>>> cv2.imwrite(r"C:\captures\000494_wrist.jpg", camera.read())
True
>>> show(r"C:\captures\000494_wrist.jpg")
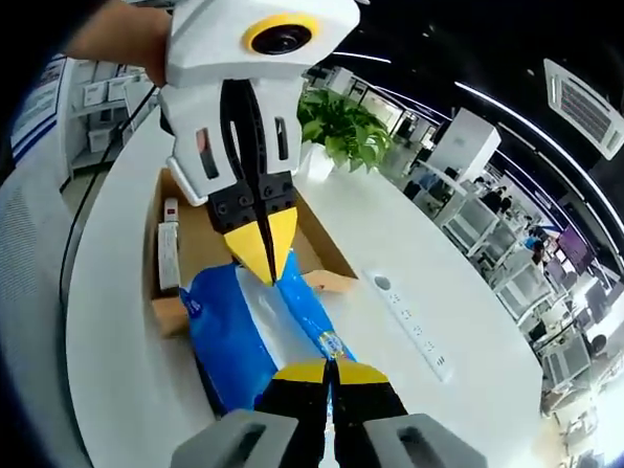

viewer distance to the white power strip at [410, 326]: 37.8 centimeters
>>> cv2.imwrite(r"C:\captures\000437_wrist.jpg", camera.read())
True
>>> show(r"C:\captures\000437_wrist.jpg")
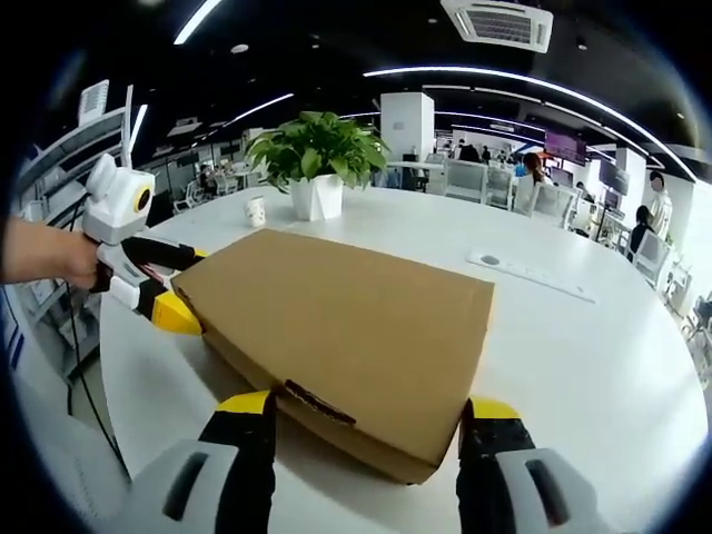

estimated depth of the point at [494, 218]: 66.9 centimeters
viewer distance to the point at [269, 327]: 12.9 centimeters
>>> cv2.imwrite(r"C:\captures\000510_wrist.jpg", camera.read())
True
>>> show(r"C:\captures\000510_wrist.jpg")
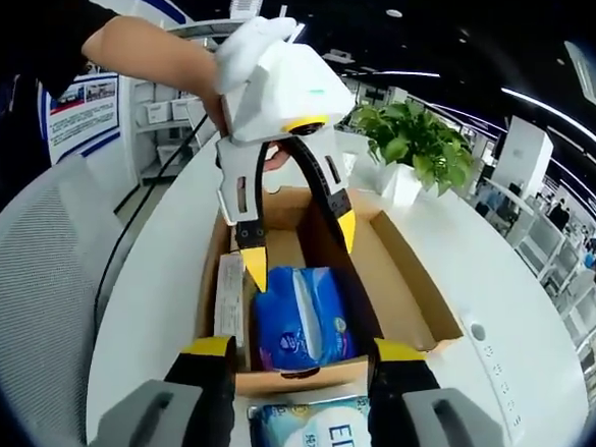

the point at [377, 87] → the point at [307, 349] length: 683.6 centimeters
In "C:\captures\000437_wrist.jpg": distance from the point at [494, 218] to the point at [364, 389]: 76.3 centimeters
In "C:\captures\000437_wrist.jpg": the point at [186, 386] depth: 18.3 centimeters
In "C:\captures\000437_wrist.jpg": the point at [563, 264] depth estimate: 41.2 centimeters
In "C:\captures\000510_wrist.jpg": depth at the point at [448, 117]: 446.1 centimeters
